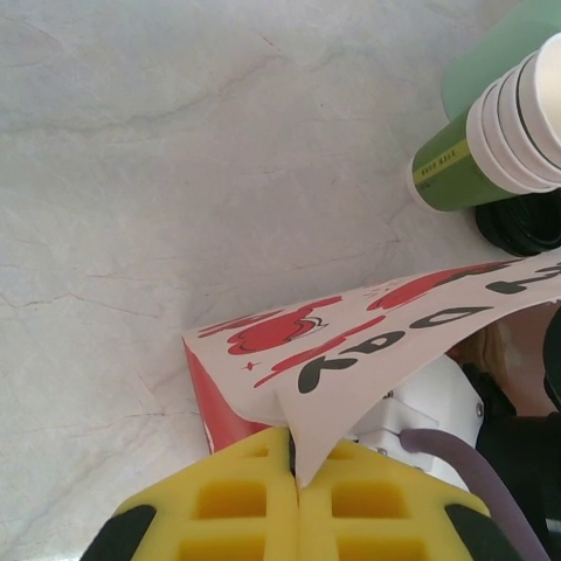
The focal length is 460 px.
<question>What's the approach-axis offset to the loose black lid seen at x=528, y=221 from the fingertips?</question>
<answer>About 33.2 cm</answer>
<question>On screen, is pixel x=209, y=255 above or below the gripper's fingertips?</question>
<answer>Above</answer>
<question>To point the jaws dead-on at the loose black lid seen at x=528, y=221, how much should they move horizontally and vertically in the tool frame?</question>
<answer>Right by 21.4 cm and down by 6.1 cm</answer>
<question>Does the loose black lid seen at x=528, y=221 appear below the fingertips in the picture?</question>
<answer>No</answer>
